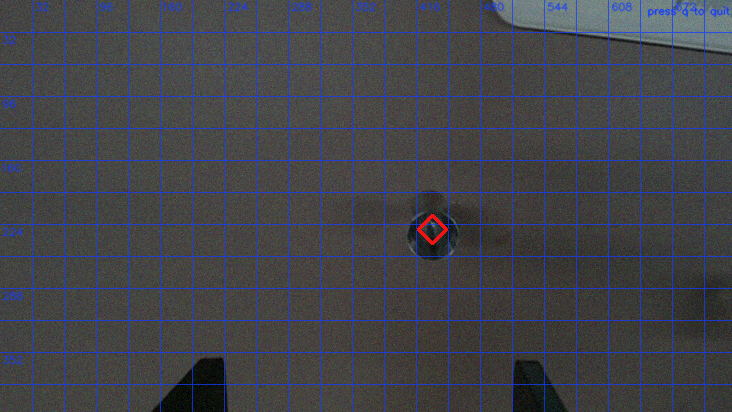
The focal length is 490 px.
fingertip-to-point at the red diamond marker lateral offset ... right 3.9cm
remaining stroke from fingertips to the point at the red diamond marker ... 28.1cm
